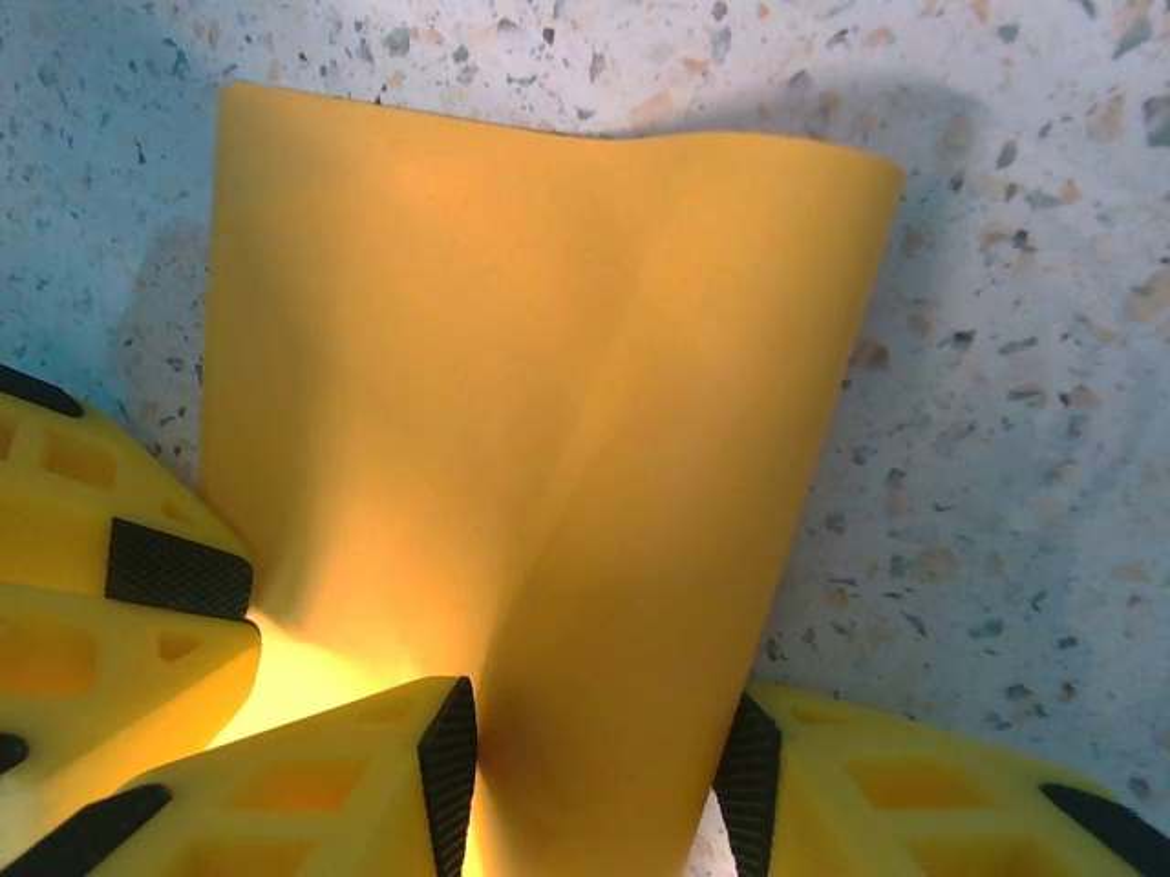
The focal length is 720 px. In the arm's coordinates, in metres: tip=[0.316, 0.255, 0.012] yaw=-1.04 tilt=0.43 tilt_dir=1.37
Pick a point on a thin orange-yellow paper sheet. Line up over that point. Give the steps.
Thin orange-yellow paper sheet: at (525, 369)
Where the gripper would land: (598, 711)
Offset right in the image ≈ -0.009 m
Offset up in the image ≈ 0.044 m
Image right, in the arm's axes = (cos(yaw), sin(yaw)) = (cos(-1.04), sin(-1.04)) = (0.506, -0.862)
Image up, in the arm's axes = (-sin(yaw), cos(yaw)) = (0.862, 0.506)
Move = offset right · image right + offset up · image up = -0.009 · (0.506, -0.862) + 0.044 · (0.862, 0.506) = (0.033, 0.030) m
Goal = tip + move = (0.316, 0.255) + (0.033, 0.030) = (0.349, 0.285) m
Length of the move = √(0.033² + 0.030²) = 0.045 m
Lined up before moving (within 0.02 m)? 0.045 ≥ 0.02, so no
